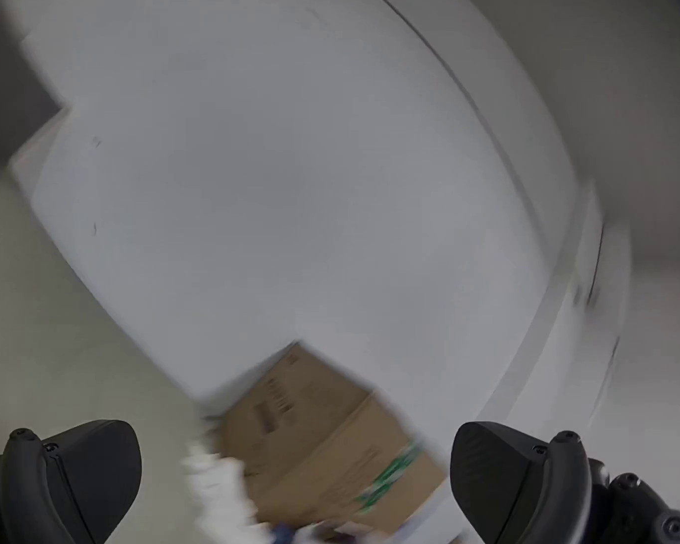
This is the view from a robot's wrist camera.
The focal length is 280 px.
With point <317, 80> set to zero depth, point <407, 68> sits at 1 foot.
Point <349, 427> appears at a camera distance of 2 feet.
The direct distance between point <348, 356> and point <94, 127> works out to 5 feet.
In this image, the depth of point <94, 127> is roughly 3 feet.
